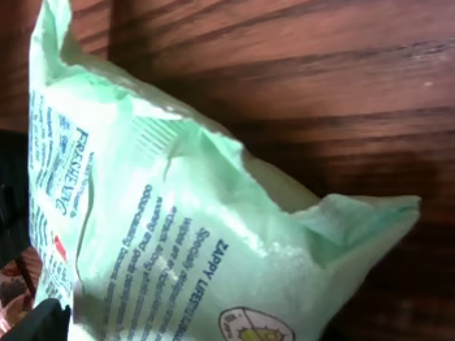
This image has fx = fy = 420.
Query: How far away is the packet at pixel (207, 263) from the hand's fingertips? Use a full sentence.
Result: Measured at the fingertips, my distance to the packet at pixel (207, 263) is 3.3 cm.
